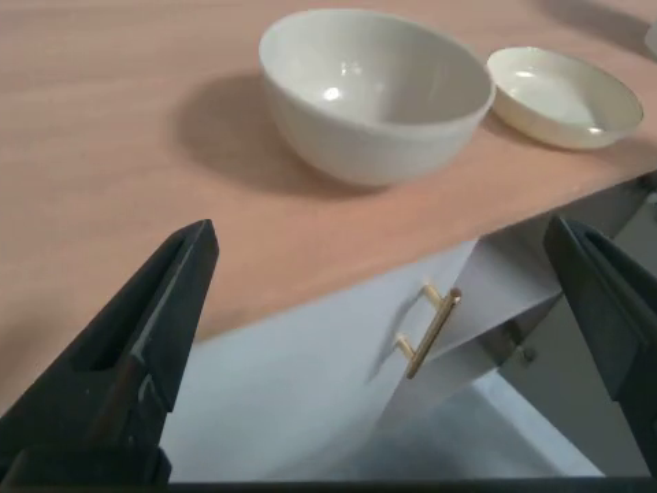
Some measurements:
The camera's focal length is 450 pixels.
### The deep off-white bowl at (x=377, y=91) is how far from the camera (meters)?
approximately 0.326m

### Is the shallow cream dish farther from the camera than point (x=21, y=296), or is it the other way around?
the shallow cream dish

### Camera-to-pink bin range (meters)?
no pink bin visible

